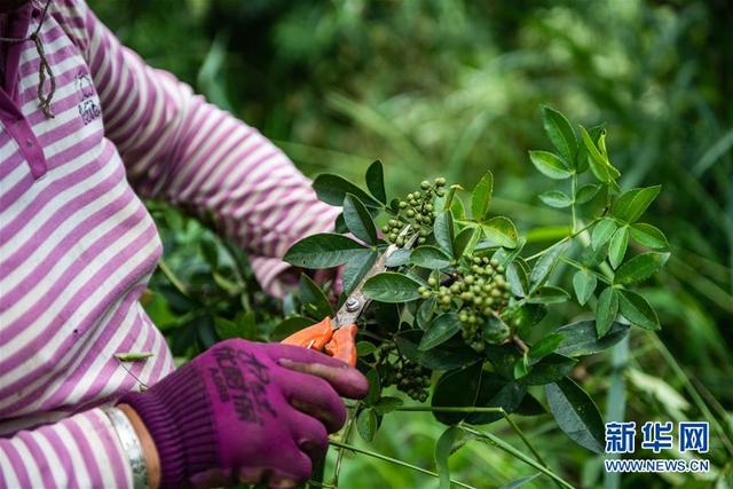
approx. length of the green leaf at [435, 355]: 2.5 in
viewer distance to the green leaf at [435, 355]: 41.8 in
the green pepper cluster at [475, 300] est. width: 2.3 in
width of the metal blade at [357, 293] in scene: 0.7 in
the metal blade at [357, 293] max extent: 3.9 in
